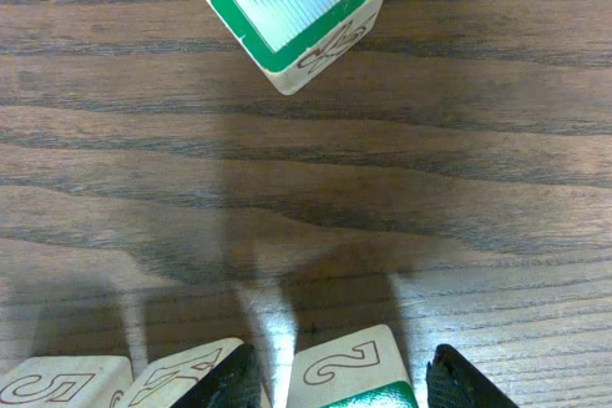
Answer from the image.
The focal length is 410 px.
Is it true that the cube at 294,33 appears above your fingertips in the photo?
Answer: Yes.
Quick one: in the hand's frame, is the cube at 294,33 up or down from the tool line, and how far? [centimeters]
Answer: The gripper should go 7.1 cm up.
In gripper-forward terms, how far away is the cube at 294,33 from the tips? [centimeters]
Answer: Still 1.2 cm.
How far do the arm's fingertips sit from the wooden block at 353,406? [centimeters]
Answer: About 1.0 cm from the wooden block at 353,406.
